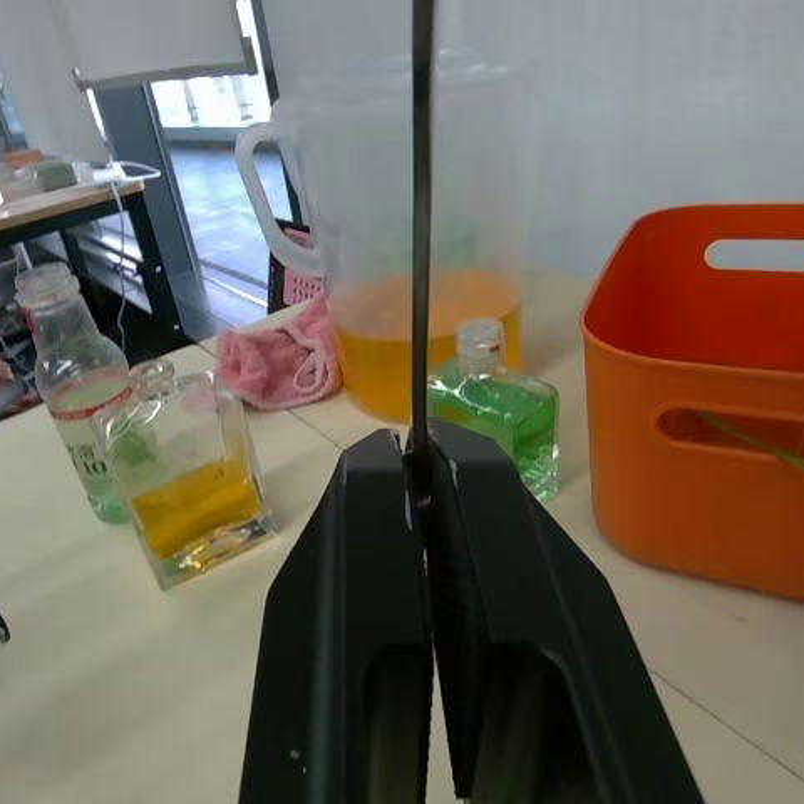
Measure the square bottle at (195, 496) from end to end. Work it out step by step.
True size ≈ 13.4 cm
Endpoints: (156, 377), (218, 563)
Size in the image = √((218 − 156)² + (563 − 377)²) = 196 px
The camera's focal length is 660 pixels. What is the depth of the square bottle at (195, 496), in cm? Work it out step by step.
Distance = focal length × true size ÷ size in the image = 660 × 13.4 ÷ 196 = 45.1 cm
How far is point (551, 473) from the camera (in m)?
0.457
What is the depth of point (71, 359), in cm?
45.3
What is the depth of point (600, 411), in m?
0.363
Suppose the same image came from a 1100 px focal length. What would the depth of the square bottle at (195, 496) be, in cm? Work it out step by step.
Distance = focal length × true size ÷ size in the image = 1100 × 13.4 ÷ 196 = 75.2 cm
